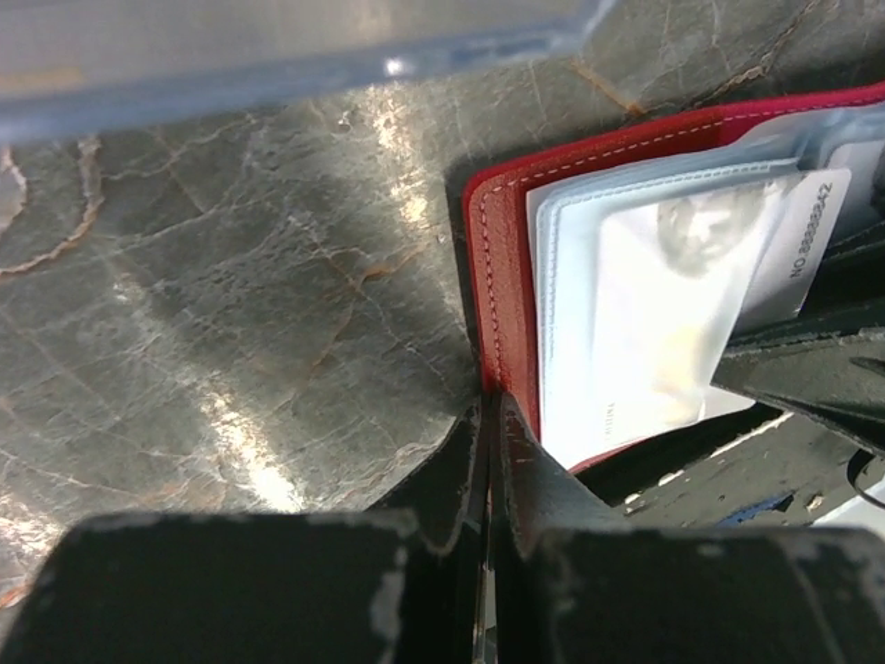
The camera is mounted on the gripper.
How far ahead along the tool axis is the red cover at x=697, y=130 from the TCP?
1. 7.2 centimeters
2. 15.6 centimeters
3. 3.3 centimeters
3
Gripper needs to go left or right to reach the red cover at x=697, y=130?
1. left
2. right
2
